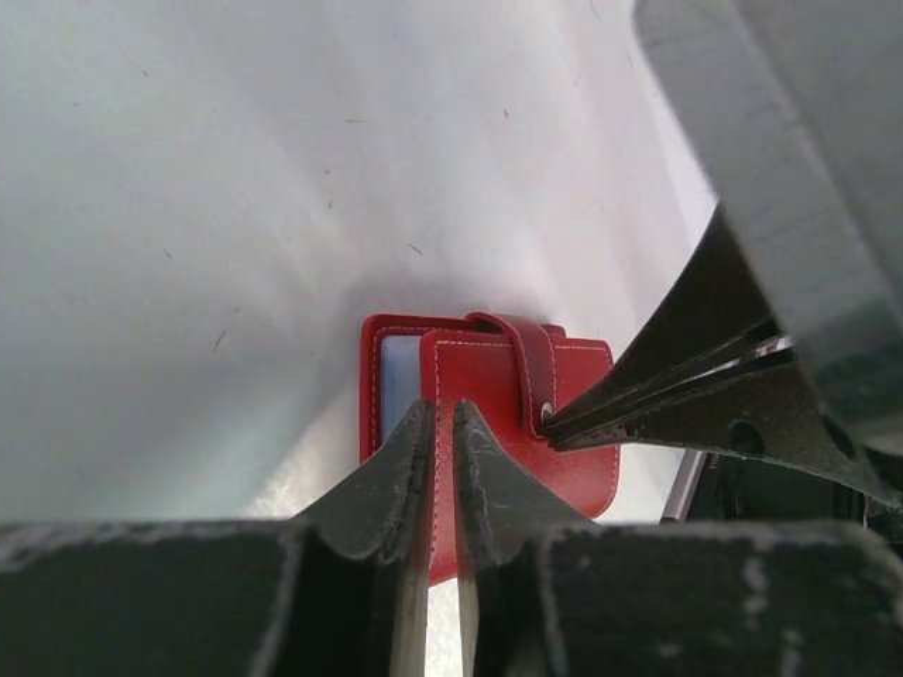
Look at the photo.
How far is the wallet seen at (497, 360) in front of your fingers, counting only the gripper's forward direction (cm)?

About 2.5 cm along the axis.

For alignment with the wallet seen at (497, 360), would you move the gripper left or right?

Right.

